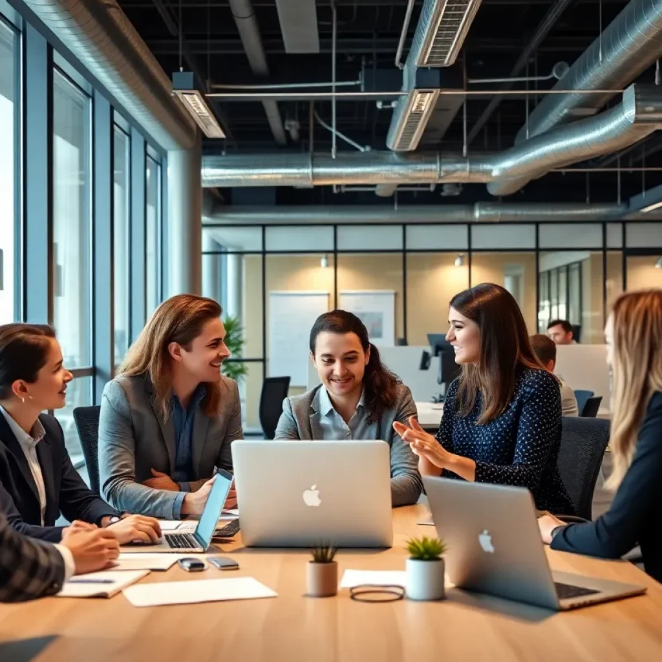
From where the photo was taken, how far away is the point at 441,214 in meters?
13.2

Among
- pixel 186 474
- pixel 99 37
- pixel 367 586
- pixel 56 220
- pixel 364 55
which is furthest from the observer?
pixel 364 55

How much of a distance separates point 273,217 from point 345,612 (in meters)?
11.7

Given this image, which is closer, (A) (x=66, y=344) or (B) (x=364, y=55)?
(A) (x=66, y=344)

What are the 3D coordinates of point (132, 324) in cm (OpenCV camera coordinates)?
(-208, -7, 948)

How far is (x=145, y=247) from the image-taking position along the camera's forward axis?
954 centimetres

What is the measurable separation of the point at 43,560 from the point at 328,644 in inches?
21.0

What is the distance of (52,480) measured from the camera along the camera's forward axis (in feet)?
8.99

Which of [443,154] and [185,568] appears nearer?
[185,568]

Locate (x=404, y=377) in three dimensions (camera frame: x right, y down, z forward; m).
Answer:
(0.73, 0.46, 8.98)

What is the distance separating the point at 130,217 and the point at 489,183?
186 inches

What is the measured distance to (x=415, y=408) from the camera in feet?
10.8

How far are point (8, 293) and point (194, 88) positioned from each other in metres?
1.86

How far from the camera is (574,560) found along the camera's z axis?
2.26 m

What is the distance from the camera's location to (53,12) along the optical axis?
4.88m

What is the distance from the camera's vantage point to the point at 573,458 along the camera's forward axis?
328 cm

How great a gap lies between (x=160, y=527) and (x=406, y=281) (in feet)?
37.7

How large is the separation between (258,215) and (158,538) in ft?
36.1

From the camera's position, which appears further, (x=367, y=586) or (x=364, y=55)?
(x=364, y=55)

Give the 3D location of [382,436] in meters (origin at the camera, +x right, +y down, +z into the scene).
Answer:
(0.18, 0.37, 3.19)

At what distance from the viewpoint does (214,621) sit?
5.78 ft

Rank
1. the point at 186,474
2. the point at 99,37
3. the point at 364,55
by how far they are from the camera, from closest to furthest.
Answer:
the point at 186,474, the point at 99,37, the point at 364,55

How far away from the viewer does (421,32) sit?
555cm
